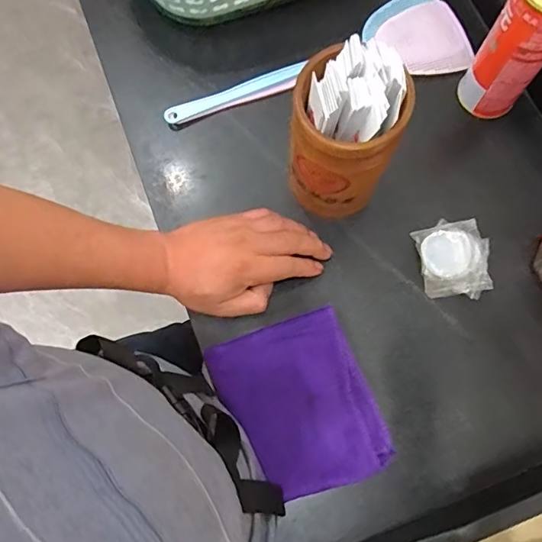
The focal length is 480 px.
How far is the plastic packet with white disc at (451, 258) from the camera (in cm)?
50.2
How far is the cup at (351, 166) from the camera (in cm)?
45.9
